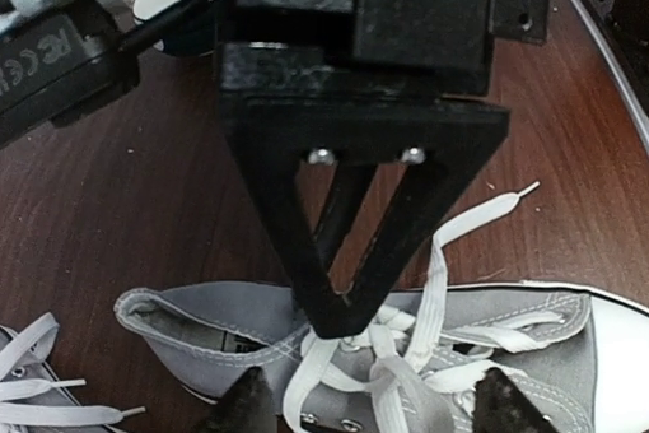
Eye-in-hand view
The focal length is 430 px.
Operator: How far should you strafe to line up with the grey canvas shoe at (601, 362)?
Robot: 9.2 cm right
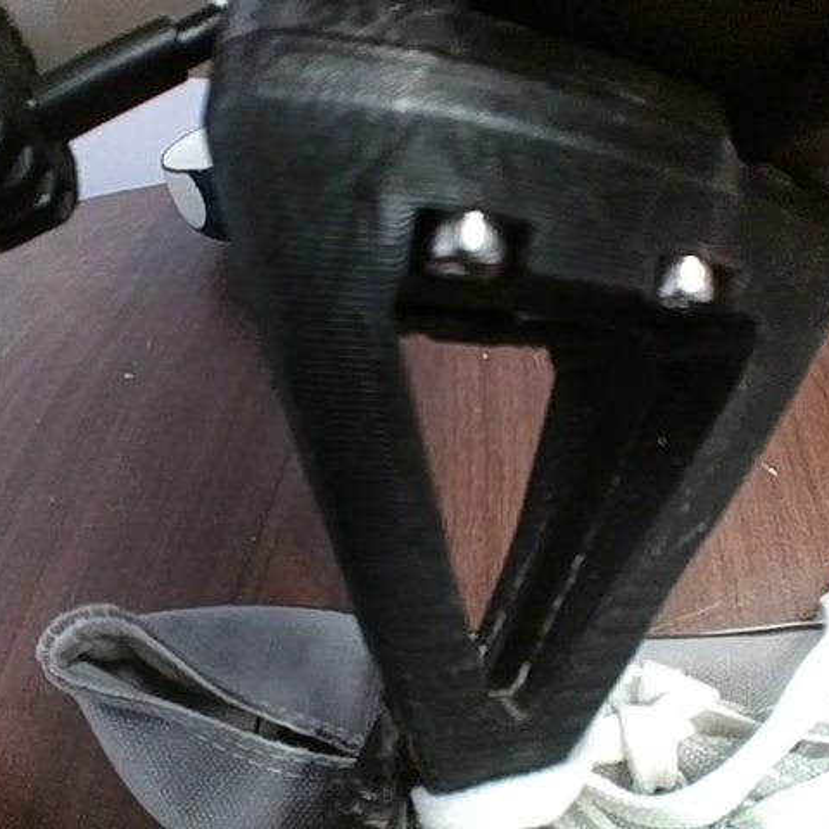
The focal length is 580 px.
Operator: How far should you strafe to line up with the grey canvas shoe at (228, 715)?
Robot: 3.8 cm left
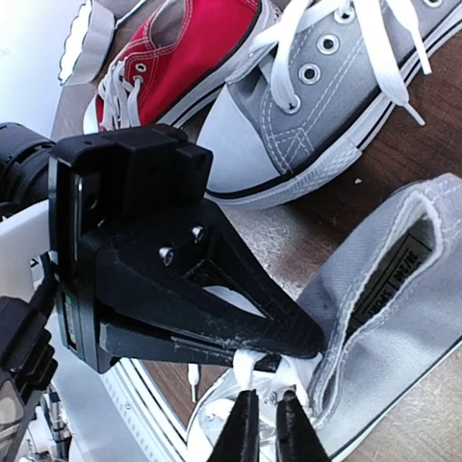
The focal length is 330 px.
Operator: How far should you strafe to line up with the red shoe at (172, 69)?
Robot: 6.6 cm left
